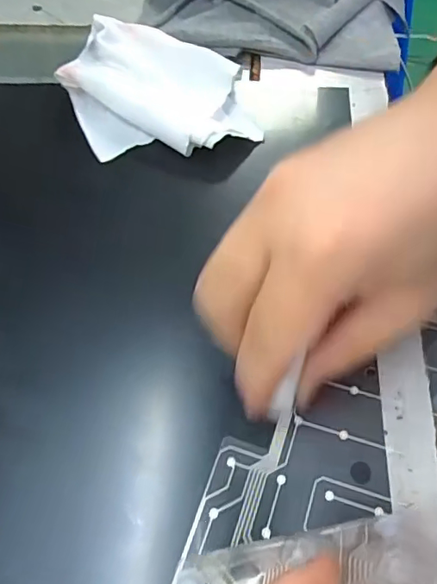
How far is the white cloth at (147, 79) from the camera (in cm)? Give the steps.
Opposite edges: (55, 75), (238, 76)
True size ≈ 10.5 cm
Size in pixels = √((238 − 55)² + (76 − 75)²) = 183 px
Focal length ≈ 510 px
Distance = focal length × true size ÷ size in pixels = 510 × 10.5 ÷ 183 = 29.3 cm
